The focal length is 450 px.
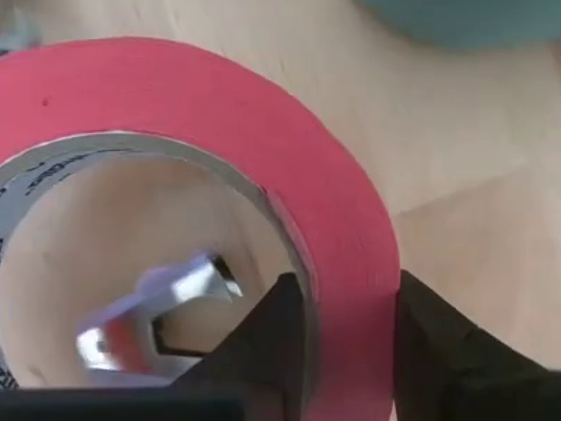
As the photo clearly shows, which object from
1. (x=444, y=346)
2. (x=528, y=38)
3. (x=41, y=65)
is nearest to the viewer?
(x=444, y=346)

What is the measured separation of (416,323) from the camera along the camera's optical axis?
3.02 inches

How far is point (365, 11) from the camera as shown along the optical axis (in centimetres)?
14.3

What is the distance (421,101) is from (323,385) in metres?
0.094

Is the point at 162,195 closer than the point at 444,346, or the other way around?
the point at 444,346

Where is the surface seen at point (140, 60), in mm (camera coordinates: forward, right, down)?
(88, -27, -29)

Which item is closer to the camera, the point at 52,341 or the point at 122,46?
the point at 122,46

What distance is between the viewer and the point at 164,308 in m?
0.126

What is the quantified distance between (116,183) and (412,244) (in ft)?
0.315

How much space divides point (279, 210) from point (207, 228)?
0.061 metres

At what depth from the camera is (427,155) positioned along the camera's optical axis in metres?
0.142

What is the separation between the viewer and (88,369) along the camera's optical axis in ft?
0.464

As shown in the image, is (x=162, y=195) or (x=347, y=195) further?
(x=162, y=195)

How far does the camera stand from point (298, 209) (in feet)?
0.293

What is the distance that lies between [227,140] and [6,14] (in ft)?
0.357

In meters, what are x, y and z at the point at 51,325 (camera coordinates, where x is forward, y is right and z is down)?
(0.148, -0.074, 0.037)

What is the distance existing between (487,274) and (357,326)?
72 millimetres

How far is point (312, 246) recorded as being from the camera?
0.089 meters

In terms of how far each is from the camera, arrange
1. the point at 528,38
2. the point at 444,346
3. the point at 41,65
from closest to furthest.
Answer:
1. the point at 444,346
2. the point at 41,65
3. the point at 528,38

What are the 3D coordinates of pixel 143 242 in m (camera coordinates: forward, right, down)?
(0.146, -0.044, 0.010)

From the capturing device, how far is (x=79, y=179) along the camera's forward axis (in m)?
0.147

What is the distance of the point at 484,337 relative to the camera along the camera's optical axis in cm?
7.2

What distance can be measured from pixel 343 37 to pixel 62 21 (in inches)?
3.53
